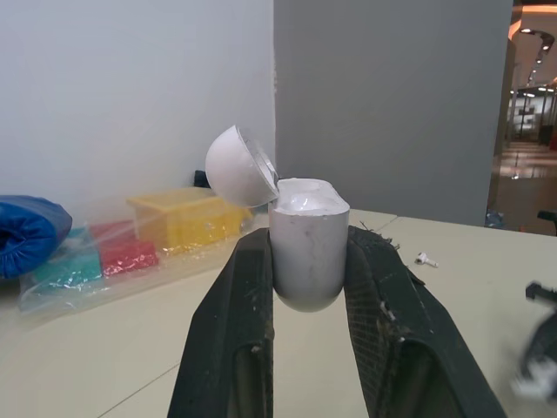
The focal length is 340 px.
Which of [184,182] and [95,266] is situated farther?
[184,182]

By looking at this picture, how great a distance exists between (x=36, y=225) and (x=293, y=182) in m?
0.421

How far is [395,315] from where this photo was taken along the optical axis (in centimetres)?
6.1

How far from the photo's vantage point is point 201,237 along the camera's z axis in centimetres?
50.2

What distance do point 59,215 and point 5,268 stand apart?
0.298 feet

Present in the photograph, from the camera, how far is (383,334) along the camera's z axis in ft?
0.202

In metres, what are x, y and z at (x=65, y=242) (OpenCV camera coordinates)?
(-0.295, 0.045, 0.459)

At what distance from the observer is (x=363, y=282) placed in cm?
7.2

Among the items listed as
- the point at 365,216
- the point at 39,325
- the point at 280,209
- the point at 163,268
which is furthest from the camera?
the point at 365,216

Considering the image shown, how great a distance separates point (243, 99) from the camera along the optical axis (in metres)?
0.843

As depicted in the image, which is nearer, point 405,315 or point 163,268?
point 405,315

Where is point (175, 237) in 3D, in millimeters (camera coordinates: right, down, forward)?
(-148, 38, 475)

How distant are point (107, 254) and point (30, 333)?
0.413 feet

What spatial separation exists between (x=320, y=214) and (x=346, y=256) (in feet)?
0.052

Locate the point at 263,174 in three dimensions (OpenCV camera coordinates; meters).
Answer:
(-0.004, -0.009, 0.082)

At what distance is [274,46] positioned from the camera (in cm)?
94.6

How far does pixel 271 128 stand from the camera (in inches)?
36.71

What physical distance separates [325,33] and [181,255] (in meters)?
0.704

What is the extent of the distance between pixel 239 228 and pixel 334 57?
577 millimetres

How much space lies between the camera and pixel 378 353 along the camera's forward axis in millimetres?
64

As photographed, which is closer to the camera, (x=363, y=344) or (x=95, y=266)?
(x=363, y=344)

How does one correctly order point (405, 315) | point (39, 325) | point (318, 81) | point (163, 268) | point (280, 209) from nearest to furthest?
point (405, 315), point (280, 209), point (39, 325), point (163, 268), point (318, 81)

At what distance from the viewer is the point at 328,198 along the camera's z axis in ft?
0.276
